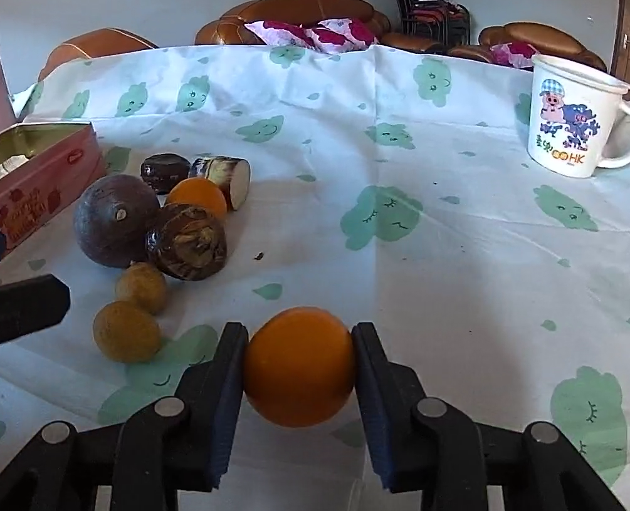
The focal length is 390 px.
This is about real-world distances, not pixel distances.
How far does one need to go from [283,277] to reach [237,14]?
2959 millimetres

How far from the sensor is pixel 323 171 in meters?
0.281

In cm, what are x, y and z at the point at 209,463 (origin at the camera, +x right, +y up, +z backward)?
(-2.0, -4.2, -6.6)

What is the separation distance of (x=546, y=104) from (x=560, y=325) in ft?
0.714

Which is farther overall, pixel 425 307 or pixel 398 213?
pixel 398 213

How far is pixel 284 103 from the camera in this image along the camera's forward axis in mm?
406

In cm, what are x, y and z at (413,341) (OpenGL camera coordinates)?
(4.2, -3.7, -15.8)

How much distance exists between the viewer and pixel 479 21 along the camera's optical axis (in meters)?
3.484

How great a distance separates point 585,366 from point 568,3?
4.457 meters

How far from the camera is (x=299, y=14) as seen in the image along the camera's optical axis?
2685 mm

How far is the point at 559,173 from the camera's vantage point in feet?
0.981

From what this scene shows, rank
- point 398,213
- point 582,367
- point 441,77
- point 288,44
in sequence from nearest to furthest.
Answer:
1. point 582,367
2. point 398,213
3. point 441,77
4. point 288,44

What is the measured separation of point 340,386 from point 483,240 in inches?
6.00

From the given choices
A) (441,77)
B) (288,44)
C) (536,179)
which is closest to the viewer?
(536,179)

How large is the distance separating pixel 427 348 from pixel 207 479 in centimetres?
11.3

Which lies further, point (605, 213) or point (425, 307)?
point (605, 213)

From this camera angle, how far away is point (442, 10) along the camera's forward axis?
3.268m

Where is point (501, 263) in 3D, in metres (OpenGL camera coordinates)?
(0.106, -0.005, -0.199)

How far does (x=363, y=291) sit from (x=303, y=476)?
93 mm

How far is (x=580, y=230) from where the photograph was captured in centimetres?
22.6

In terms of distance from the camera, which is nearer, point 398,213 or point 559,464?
point 559,464

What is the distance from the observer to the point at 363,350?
4.13 inches

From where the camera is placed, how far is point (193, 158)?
1.009ft
